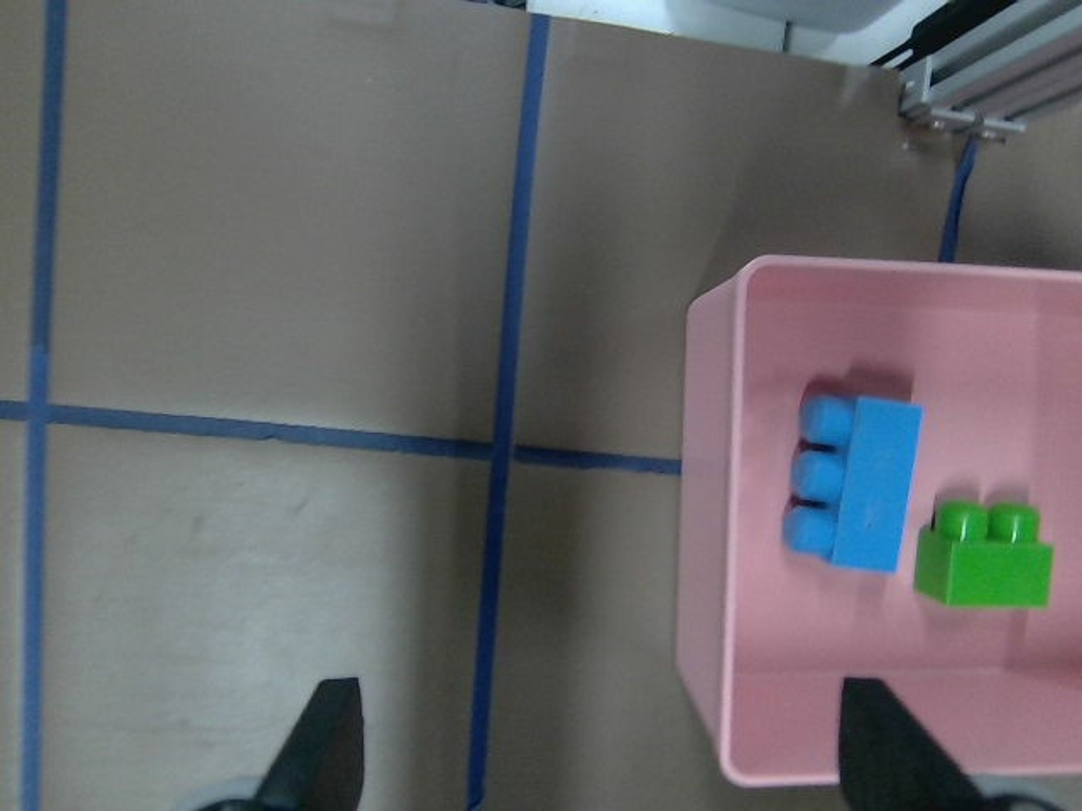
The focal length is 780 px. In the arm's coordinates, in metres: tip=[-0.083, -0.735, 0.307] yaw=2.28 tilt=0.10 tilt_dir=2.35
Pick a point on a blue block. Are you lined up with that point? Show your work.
Blue block: pixel (851, 480)
Where the gripper would land: (517, 456)
Gap right in the picture ≈ 0.184 m
Gap up in the picture ≈ -0.011 m
Picture right, in the arm's axes = (cos(yaw), sin(yaw)) = (cos(2.28), sin(2.28)) = (-0.651, 0.759)
Picture up, in the arm's axes = (-sin(yaw), cos(yaw)) = (-0.759, -0.651)
Move = gap right × picture right + gap up × picture up = 0.184 × (-0.651, 0.759) + (-0.011) × (-0.759, -0.651) = (-0.111, 0.147) m
Target = tip + move = (-0.083, -0.735) + (-0.111, 0.147) = (-0.194, -0.588) m
Length of the move = √((-0.111)² + 0.147²) = 0.184 m
Lined up (within 0.02 m)? 0.184 ≥ 0.02, so no
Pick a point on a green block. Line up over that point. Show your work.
Green block: pixel (983, 558)
Where the gripper would land: (517, 456)
Gap right in the picture ≈ 0.264 m
Gap up in the picture ≈ -0.059 m
Picture right, in the arm's axes = (cos(yaw), sin(yaw)) = (cos(2.28), sin(2.28)) = (-0.651, 0.759)
Picture up, in the arm's axes = (-sin(yaw), cos(yaw)) = (-0.759, -0.651)
Move = gap right × picture right + gap up × picture up = 0.264 × (-0.651, 0.759) + (-0.059) × (-0.759, -0.651) = (-0.127, 0.239) m
Target = tip + move = (-0.083, -0.735) + (-0.127, 0.239) = (-0.210, -0.496) m
Length of the move = √((-0.127)² + 0.239²) = 0.271 m
Already lined up (within 0.02 m)? 0.271 ≥ 0.02, so no
